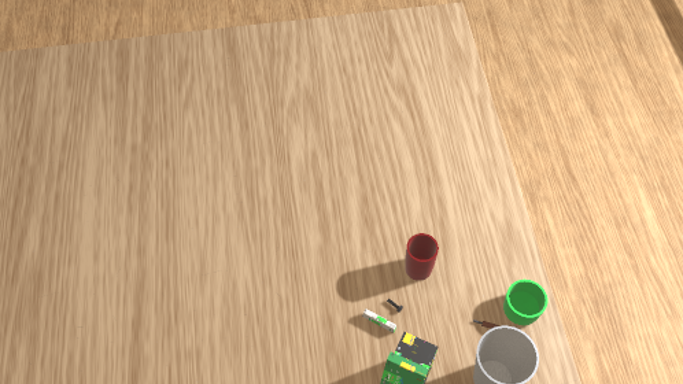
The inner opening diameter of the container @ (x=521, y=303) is 5.4 centimetres.
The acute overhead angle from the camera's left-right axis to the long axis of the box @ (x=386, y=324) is 30 degrees.
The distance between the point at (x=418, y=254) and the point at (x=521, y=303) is 17.7 centimetres.
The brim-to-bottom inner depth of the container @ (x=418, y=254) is 7.1 centimetres.
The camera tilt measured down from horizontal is 59 degrees.
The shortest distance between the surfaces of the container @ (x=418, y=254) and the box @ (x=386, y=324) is 8.4 centimetres.
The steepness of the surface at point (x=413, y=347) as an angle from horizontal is 0 degrees.
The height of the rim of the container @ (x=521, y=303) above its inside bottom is 3.5 centimetres.
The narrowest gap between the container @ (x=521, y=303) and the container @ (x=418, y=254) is 11.7 centimetres.
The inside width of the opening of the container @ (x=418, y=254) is 4.2 centimetres.
